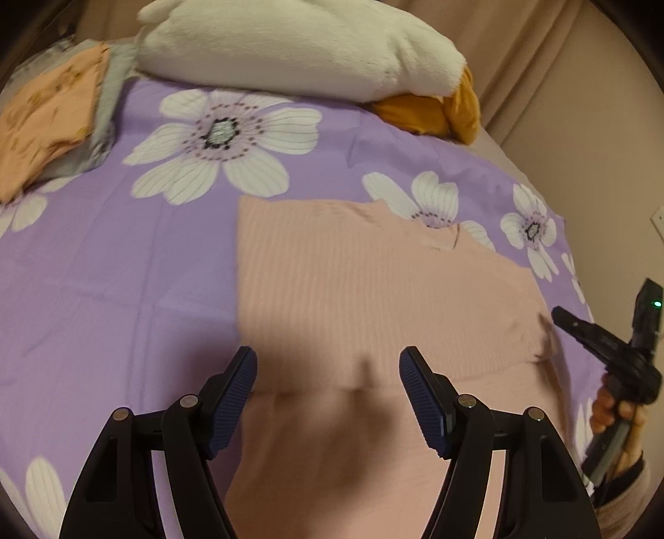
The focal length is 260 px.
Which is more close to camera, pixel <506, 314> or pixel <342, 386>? pixel <342, 386>
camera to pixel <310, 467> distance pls 12 cm
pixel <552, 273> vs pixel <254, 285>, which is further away pixel <552, 273>
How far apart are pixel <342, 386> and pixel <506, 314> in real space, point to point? 23 cm
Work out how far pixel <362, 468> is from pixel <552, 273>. 54 cm
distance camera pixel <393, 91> 28 cm
